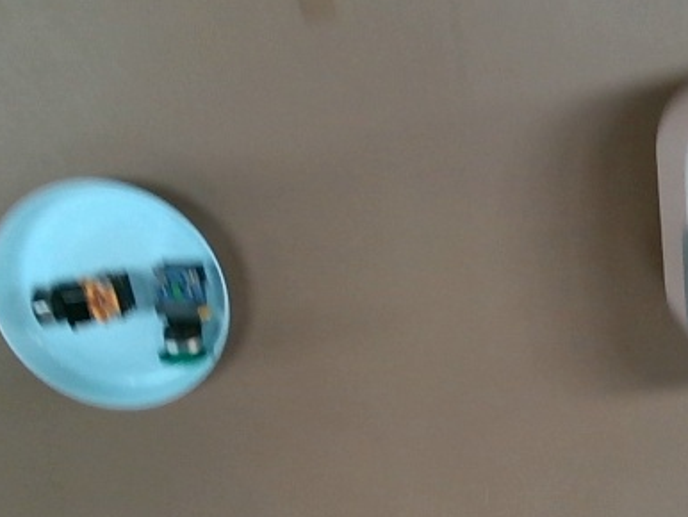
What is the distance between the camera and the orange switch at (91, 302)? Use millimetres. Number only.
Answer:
544
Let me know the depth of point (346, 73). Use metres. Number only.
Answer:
0.509
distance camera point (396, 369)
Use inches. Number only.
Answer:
22.5
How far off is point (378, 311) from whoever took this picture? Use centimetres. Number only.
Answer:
55.8
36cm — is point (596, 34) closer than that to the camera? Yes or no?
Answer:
No
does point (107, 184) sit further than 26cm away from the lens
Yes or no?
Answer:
Yes
